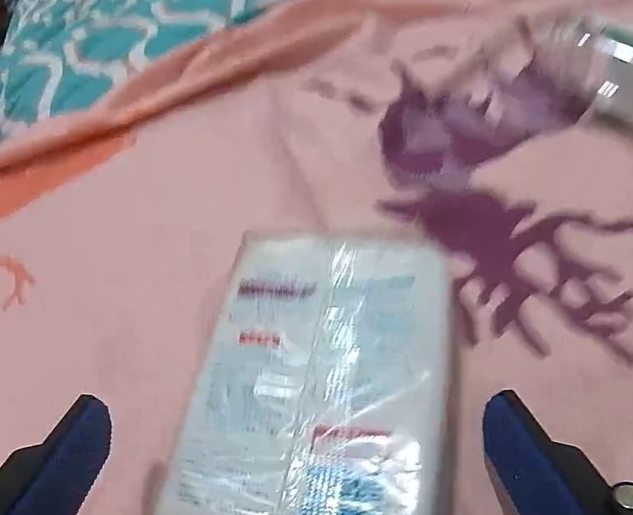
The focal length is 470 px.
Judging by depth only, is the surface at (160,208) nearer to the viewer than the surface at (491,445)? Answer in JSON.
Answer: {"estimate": false}
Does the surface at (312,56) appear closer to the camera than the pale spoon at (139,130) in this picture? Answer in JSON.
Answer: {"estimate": null}
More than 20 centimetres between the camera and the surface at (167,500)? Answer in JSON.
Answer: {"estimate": false}
